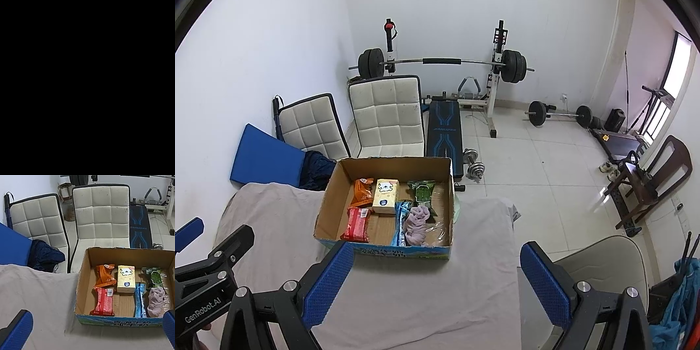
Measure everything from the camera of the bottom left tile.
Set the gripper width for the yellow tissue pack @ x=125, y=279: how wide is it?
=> 67 millimetres wide.
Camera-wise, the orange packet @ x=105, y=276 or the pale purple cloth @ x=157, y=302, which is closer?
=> The pale purple cloth is closest.
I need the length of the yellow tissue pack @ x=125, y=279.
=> 104 millimetres end to end.
